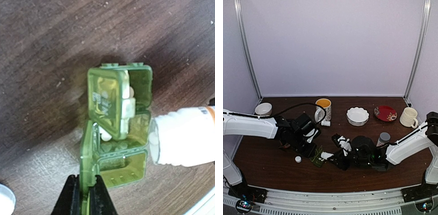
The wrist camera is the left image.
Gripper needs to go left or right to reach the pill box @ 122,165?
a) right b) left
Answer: a
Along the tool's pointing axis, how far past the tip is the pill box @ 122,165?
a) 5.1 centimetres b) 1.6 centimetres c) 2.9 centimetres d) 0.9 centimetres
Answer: c
